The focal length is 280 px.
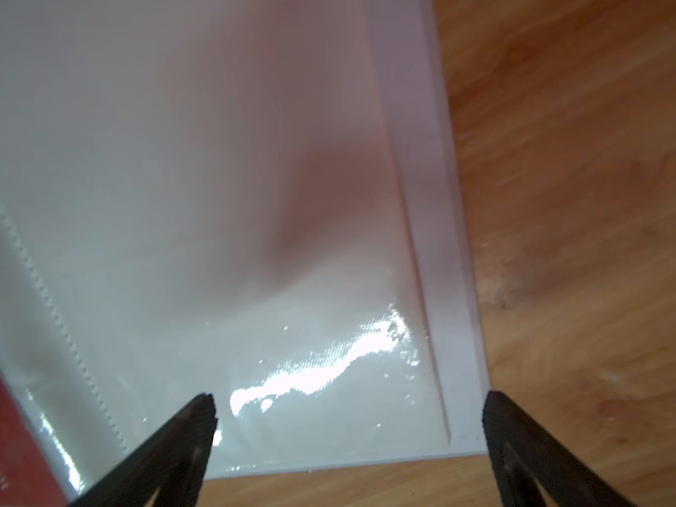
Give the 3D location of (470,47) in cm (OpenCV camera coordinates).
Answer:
(4.7, -6.8, 9.7)

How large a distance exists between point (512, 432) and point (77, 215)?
18.9 centimetres

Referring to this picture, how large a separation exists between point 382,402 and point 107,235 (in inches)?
5.90

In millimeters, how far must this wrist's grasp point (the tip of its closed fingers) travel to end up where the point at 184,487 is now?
52

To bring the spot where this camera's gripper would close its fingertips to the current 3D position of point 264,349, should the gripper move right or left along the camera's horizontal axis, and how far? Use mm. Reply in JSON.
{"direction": "left", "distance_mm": 42}

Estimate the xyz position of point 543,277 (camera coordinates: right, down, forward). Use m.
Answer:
(0.086, 0.009, 0.114)

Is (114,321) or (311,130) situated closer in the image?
(311,130)

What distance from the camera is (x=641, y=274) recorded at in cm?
10.7

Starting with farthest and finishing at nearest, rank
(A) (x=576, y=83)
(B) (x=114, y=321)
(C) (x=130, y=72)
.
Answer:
(B) (x=114, y=321) > (C) (x=130, y=72) > (A) (x=576, y=83)

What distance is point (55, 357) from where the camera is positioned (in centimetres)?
16.1

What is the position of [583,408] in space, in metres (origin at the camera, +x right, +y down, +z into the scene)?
(0.114, 0.067, 0.126)

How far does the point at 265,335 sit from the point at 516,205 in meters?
0.125

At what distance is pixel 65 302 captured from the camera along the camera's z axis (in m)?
0.150

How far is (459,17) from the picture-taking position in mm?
95

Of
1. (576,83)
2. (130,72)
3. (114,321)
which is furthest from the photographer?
(114,321)

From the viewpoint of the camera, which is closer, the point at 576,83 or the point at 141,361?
the point at 576,83

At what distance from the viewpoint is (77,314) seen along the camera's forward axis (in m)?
0.151

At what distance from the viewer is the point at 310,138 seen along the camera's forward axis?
11.2 cm

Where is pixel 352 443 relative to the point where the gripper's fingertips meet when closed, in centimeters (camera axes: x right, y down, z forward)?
(0.3, 4.5, 5.6)

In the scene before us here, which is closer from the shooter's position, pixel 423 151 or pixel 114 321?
pixel 423 151

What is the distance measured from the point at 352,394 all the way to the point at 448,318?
6.0 centimetres

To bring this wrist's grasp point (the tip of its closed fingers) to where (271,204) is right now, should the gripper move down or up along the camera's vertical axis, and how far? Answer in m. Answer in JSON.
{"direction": "up", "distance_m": 0.069}

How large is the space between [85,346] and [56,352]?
0.019 m

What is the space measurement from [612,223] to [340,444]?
15.7 centimetres

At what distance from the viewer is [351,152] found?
4.41 inches

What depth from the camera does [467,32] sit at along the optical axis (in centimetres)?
9.6

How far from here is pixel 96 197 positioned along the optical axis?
0.431ft
